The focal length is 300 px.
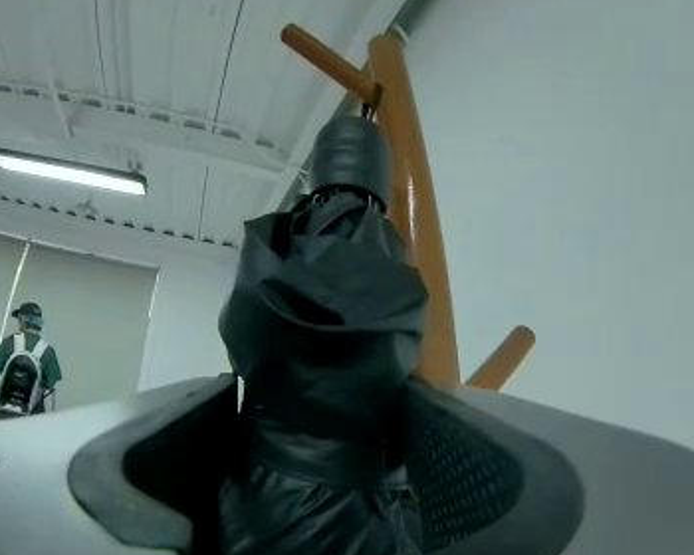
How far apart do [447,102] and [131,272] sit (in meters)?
3.63

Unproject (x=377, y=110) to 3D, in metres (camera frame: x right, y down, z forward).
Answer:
(0.024, -0.118, 0.191)

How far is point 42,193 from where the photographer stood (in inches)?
85.65

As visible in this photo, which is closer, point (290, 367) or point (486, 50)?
point (290, 367)

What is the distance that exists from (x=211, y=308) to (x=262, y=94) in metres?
2.54

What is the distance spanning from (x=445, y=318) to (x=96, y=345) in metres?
3.81

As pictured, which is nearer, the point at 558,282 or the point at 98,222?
the point at 558,282

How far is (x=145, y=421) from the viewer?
0.07m

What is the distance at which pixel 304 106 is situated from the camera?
1568 mm

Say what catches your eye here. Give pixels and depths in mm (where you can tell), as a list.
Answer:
- umbrella (324,318)
- coat stand pole (409,199): 163 mm

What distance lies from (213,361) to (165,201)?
5.896 ft

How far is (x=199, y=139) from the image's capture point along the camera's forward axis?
165.8 centimetres

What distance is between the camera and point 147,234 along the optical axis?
3081 millimetres

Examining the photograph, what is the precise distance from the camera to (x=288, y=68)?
1.31 m

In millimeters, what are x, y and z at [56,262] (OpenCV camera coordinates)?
(-3348, -54, 2575)

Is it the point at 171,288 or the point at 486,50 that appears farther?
the point at 171,288

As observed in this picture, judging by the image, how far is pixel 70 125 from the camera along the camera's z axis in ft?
4.12

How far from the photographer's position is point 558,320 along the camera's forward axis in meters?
0.48
